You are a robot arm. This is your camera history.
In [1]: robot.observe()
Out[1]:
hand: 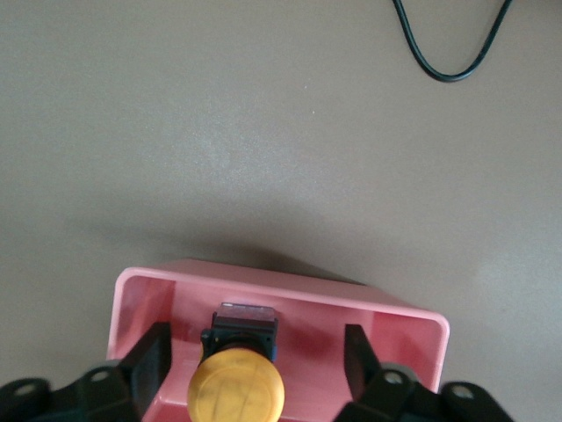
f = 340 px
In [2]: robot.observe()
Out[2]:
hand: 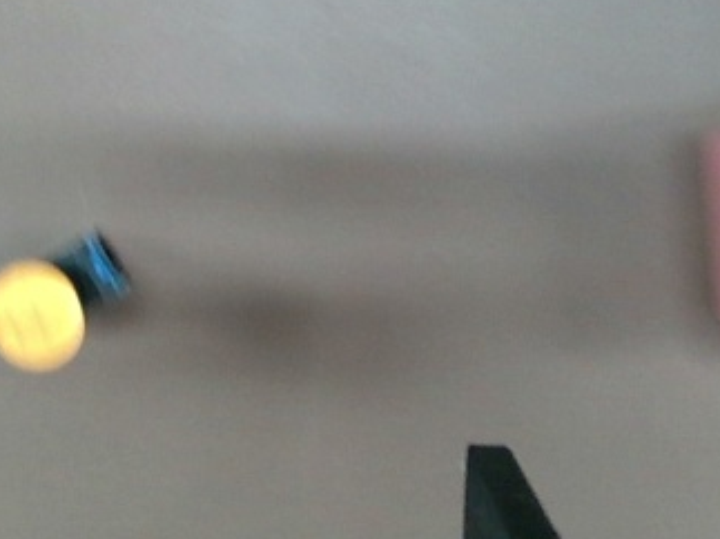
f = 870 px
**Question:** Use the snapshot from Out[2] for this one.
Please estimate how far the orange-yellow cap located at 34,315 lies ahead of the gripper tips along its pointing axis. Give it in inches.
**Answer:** Approximately 6.5 inches.

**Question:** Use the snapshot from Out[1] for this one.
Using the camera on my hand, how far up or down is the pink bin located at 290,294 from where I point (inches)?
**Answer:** Move 1.0 inches up.

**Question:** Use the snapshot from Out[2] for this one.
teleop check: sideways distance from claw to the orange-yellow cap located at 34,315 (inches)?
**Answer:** 3.2 inches left.

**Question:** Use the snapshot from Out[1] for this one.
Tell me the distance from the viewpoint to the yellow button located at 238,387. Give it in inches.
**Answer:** 5.2 inches, roughly.

